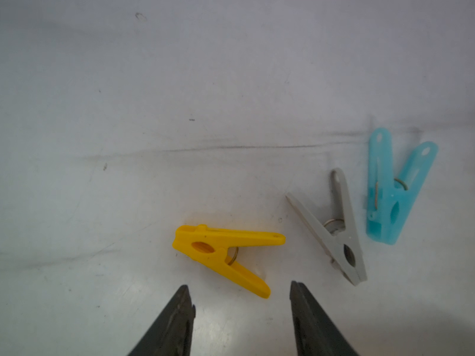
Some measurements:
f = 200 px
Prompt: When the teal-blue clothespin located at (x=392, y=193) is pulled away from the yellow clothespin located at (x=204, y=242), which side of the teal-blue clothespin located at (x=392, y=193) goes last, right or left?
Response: left

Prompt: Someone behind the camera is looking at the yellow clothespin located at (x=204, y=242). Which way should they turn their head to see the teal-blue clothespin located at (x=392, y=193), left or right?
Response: right

